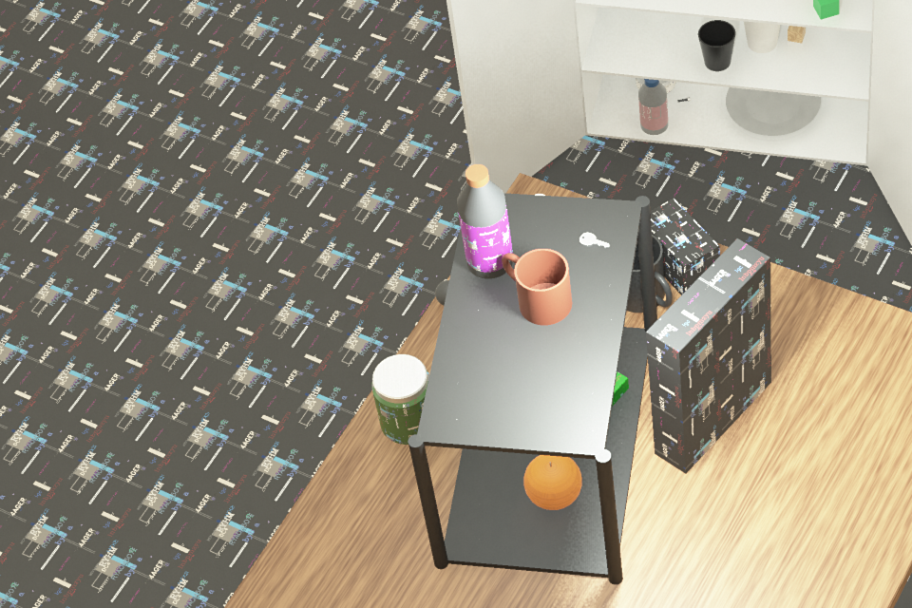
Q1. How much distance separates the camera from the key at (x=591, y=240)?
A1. Approximately 3.4 m

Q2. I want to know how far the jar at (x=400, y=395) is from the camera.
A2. Approximately 3.5 m

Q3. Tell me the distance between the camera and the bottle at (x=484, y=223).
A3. Approximately 3.3 m

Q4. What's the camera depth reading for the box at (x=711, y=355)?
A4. Approximately 3.4 m

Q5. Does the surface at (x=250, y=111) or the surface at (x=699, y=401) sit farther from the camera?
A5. The surface at (x=250, y=111)

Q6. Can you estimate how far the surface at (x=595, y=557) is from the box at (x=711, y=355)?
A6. Approximately 0.3 m

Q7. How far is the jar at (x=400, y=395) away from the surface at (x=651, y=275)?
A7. Approximately 0.4 m

